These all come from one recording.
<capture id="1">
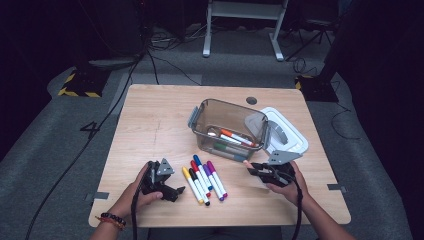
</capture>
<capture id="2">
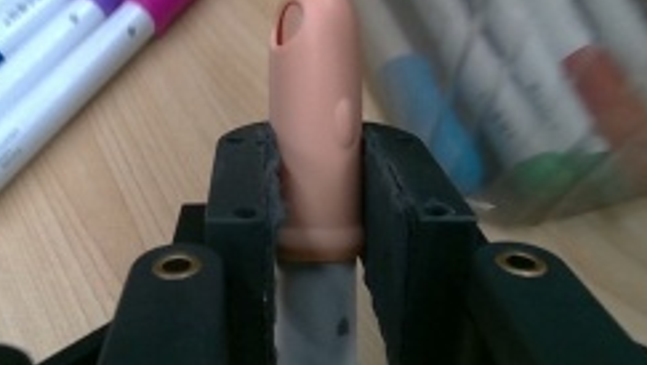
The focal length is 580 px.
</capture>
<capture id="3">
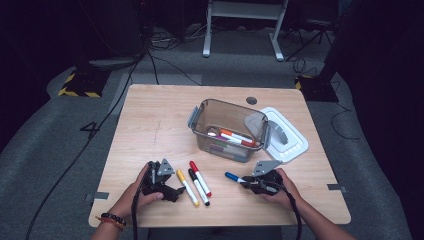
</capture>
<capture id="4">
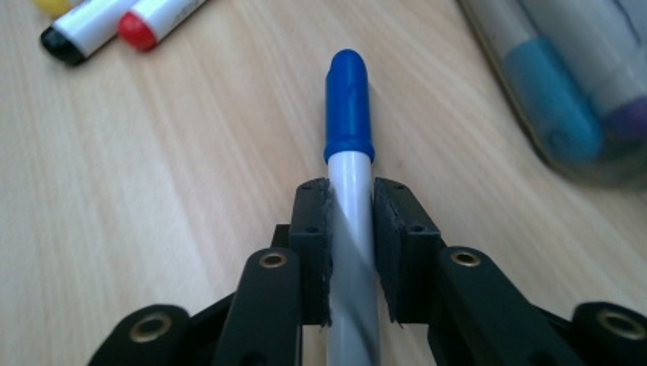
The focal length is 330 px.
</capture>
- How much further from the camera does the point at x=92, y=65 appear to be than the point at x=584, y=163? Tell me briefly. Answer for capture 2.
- Looks like 0.036 m.
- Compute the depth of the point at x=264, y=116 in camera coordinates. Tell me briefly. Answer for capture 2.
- It's 0.192 m away.
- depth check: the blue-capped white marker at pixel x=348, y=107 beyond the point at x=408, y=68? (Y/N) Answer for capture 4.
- N
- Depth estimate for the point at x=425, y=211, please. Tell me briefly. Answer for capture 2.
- The camera is 0.079 m from the point at x=425, y=211.
